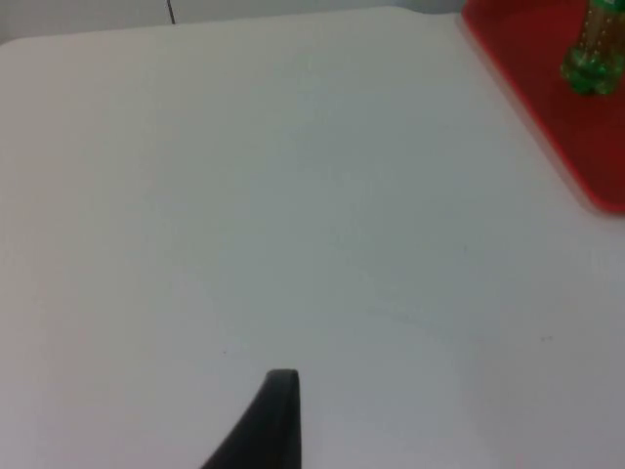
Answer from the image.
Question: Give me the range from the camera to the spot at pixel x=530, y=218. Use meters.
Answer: about 0.508 m

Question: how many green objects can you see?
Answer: there's just one green object.

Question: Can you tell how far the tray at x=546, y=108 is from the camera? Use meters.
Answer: about 0.596 m

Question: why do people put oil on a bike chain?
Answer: it cuts down friction and helps keep the chain from rusting.

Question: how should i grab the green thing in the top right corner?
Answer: gently around its sides

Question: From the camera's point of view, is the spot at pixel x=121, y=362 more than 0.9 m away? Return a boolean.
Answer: false

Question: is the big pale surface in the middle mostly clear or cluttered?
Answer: mostly clear

